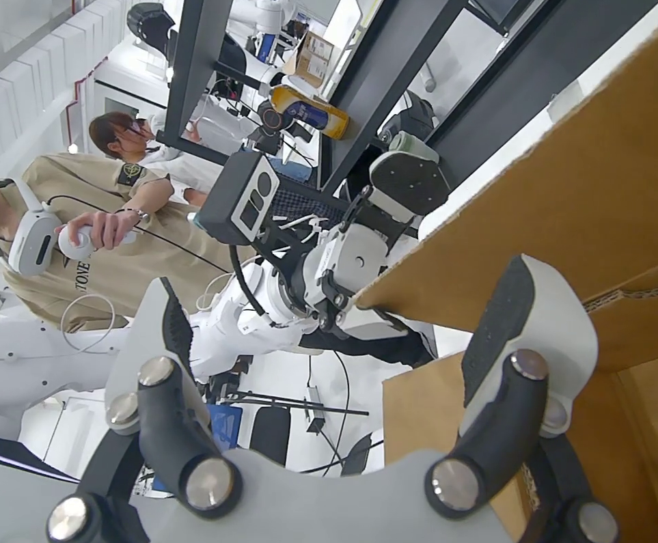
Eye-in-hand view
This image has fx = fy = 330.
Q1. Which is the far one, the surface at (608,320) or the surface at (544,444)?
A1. The surface at (608,320).

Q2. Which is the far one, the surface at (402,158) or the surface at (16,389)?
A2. The surface at (16,389).

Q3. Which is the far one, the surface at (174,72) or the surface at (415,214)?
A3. The surface at (174,72).

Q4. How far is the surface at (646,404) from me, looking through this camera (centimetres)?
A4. 25.0 cm.

